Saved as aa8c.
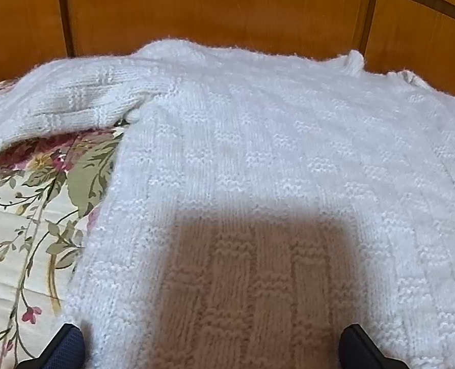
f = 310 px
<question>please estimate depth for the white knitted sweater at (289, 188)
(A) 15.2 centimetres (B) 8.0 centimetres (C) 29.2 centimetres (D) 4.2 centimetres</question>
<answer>A</answer>
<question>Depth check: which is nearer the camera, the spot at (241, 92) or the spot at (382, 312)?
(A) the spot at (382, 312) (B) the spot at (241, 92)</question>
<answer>A</answer>
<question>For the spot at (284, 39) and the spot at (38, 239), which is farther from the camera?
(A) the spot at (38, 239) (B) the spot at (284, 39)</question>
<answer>B</answer>
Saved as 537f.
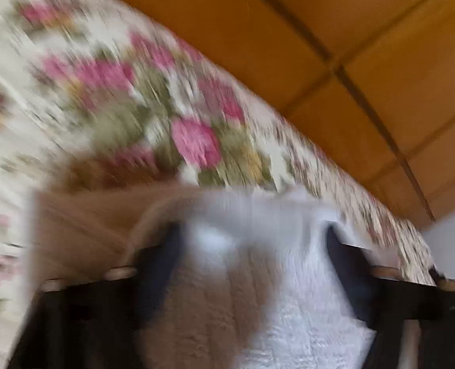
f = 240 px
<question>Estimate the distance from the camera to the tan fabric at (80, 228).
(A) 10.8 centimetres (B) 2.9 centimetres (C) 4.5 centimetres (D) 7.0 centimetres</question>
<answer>A</answer>
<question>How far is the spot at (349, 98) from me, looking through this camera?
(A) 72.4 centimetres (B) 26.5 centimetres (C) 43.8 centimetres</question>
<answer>C</answer>
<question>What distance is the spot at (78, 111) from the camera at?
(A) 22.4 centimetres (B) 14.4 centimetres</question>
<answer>B</answer>
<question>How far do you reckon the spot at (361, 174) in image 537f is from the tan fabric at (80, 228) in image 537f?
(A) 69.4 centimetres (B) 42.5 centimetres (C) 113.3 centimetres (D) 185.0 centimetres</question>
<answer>A</answer>
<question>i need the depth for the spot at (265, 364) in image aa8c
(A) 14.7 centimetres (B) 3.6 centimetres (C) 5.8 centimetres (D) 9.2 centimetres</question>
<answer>D</answer>
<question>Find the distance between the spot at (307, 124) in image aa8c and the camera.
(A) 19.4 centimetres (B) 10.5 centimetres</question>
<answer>A</answer>
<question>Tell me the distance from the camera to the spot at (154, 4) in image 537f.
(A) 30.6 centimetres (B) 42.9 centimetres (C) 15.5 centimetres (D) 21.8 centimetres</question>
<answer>A</answer>
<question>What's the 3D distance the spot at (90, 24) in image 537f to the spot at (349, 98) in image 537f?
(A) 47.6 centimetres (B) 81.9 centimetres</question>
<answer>A</answer>
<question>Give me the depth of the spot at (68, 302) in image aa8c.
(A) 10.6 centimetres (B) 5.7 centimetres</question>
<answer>A</answer>
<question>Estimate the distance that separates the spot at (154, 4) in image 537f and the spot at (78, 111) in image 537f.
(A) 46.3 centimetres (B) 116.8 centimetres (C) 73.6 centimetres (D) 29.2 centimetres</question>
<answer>D</answer>
